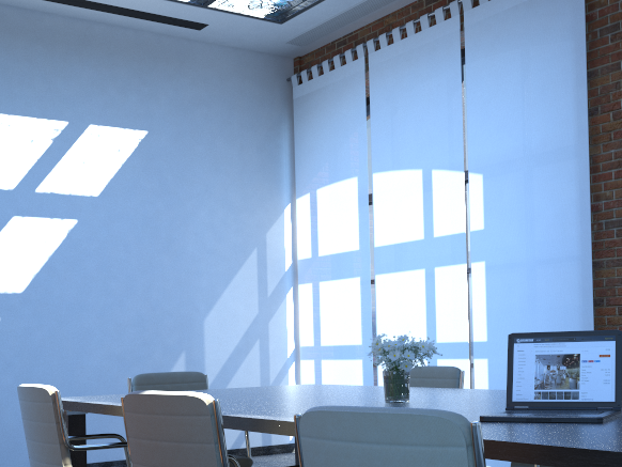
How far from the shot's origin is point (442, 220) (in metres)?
7.74

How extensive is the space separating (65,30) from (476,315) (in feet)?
14.3

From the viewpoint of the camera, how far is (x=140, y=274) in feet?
28.7

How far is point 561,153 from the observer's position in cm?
670

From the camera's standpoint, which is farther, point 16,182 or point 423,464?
point 16,182

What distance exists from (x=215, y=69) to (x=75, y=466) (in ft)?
16.6

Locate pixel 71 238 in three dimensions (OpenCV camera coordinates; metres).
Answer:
(-2.08, 0.06, 8.43)

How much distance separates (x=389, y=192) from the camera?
8355 millimetres

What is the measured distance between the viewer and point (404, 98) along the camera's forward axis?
8241mm

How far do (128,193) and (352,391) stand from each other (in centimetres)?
428

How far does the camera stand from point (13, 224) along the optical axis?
8.18 meters

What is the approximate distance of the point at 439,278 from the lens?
7.73 m

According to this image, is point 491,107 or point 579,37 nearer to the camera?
point 579,37

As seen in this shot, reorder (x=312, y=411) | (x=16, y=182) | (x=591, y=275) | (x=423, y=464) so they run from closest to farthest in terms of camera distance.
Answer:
(x=423, y=464)
(x=312, y=411)
(x=591, y=275)
(x=16, y=182)

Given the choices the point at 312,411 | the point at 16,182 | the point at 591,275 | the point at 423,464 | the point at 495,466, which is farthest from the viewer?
the point at 16,182

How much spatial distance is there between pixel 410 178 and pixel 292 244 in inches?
77.2

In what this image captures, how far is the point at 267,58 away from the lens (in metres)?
9.77

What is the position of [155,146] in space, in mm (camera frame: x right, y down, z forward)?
(-1426, -784, 8979)

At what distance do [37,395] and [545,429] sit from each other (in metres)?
2.58

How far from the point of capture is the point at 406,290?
8085 mm

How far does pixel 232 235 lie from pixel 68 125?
1811mm

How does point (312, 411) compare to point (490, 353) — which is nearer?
point (312, 411)

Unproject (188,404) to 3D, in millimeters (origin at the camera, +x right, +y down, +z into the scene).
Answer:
(-408, 569, 3144)
